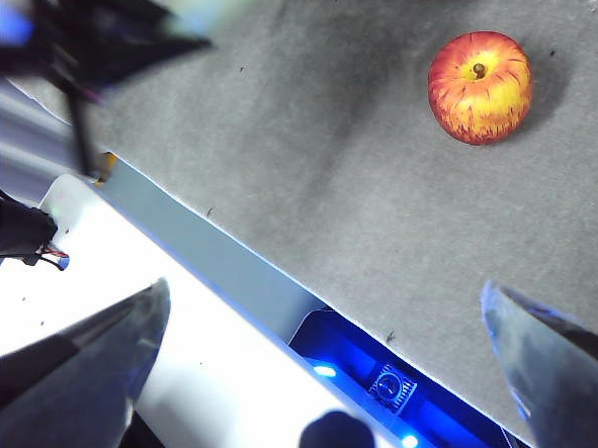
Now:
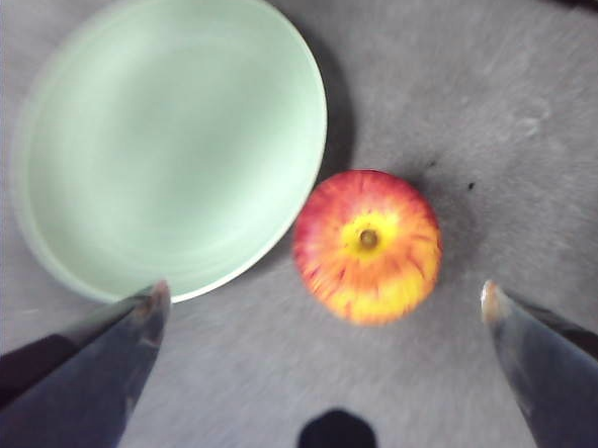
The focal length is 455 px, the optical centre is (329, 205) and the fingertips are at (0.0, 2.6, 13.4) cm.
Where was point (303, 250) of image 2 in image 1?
[436, 84]
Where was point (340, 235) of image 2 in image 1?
[459, 71]
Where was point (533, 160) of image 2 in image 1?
[597, 26]
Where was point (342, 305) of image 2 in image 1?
[466, 109]
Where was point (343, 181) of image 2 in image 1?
[458, 39]
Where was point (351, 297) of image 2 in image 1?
[471, 101]
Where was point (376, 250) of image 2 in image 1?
[485, 74]
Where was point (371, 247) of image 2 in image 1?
[481, 74]
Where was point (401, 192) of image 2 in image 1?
[498, 37]
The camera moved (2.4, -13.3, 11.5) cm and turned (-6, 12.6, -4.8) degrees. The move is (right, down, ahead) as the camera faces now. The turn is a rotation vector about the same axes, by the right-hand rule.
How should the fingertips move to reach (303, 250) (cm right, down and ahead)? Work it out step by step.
In image 1: (436, 84)
Lens distortion: small
Without the rotation = (436, 84) rotated by (6, -12.6, 4.8) degrees = (348, 41)
Shift in y = 41 − 250 = -209 px
Pixels from centre = 41 − 205 = -164 px
Depth = (focal length × move down − pixels from centre × move ahead) ÷ shift = (455 × (-13.3) − (-164) × 11.5) ÷ (-209) = (-6051.5 − (-1886)) ÷ (-209) = -4165.5 ÷ (-209) = 19.9 cm
Right of the camera = (x − centre x) × depth ÷ focal length = (303 − 329) × 19.9 ÷ 455 = -1.1 cm
Down from the camera = (y − centre y) × depth ÷ focal length = (250 − 205) × 19.9 ÷ 455 = 2.0 cm
Offset = (right, down, depth) − fingertips = (-1.1, 2.0, 19.9) − (0.0, 2.6, 13.4) = (-1.1, -0.6, 6.5) cm
Would the fingertips close on that exact spot? no
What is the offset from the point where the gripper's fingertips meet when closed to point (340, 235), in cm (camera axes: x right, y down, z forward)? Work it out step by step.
In image 1: (459, 71)
Lens distortion: small
Without the rotation = (459, 71) rotated by (6, -12.6, 4.8) degrees = (371, 31)
Shift in y = 31 − 235 = -204 px
Pixels from centre = 31 − 205 = -174 px
Depth = (focal length × move down − pixels from centre × move ahead) ÷ shift = (455 × (-13.3) − (-174) × 11.5) ÷ (-204) = (-6051.5 − (-2001)) ÷ (-204) = -4050.5 ÷ (-204) = 19.9 cm
Right of the camera = (x − centre x) × depth ÷ focal length = (340 − 329) × 19.9 ÷ 455 = 0.5 cm
Down from the camera = (y − centre y) × depth ÷ focal length = (235 − 205) × 19.9 ÷ 455 = 1.3 cm
Offset = (right, down, depth) − fingertips = (0.5, 1.3, 19.9) − (0.0, 2.6, 13.4) = (0.5, -1.3, 6.5) cm
Would the fingertips close on that exact spot? no
